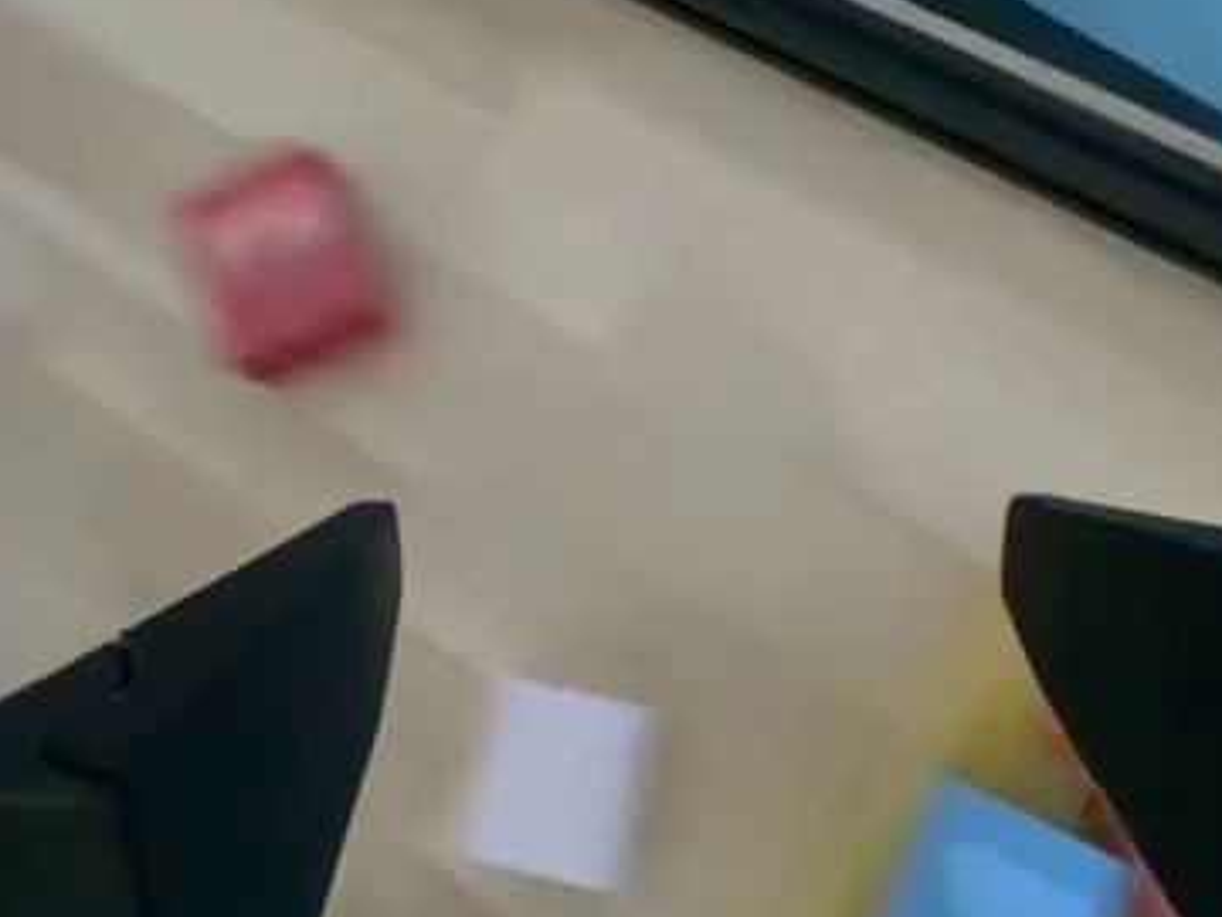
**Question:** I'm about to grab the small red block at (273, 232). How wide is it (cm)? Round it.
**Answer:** 5 centimeters

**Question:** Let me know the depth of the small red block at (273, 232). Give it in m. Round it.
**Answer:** 0.31 meters

